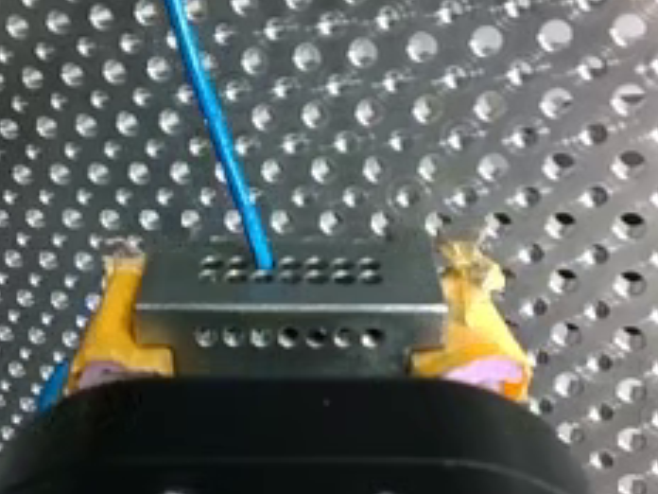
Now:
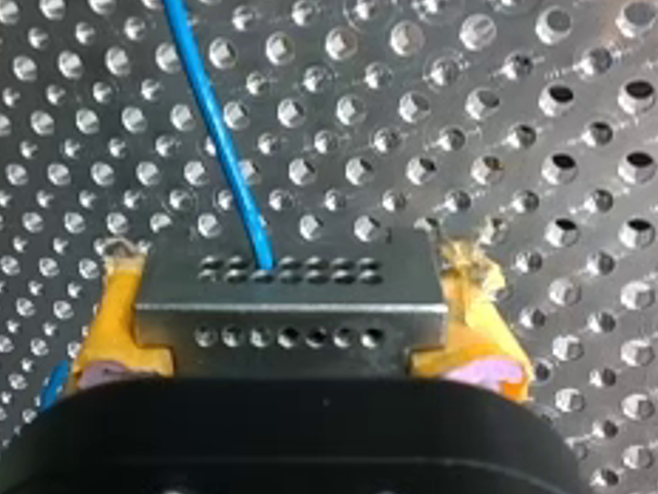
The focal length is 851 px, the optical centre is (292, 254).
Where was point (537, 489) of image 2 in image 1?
on the gripper
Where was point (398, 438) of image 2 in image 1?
on the gripper
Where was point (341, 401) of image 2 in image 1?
on the gripper
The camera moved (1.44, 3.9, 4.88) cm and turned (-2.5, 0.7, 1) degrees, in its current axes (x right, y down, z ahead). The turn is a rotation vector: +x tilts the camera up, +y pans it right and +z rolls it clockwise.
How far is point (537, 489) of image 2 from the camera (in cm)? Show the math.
In image 1: it moves with the camera, so can't triangulate
Estimated depth ≈ 7.9 cm
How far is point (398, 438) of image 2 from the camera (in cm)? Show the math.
In image 1: it moves with the camera, so can't triangulate
Estimated depth ≈ 8.3 cm
